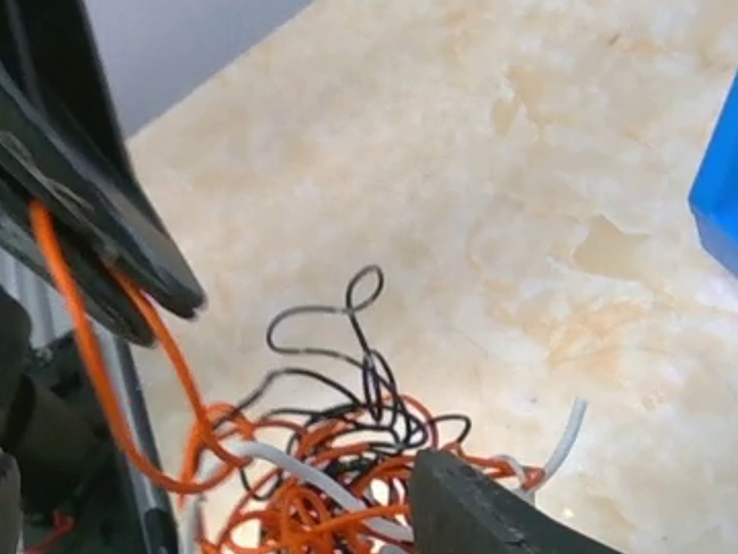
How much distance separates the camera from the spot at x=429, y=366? 423 mm
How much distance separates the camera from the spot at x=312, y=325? 469 mm
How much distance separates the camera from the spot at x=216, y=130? 613 mm
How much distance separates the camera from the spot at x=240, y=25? 687 mm
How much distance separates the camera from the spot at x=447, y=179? 487 mm
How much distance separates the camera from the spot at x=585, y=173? 449 mm
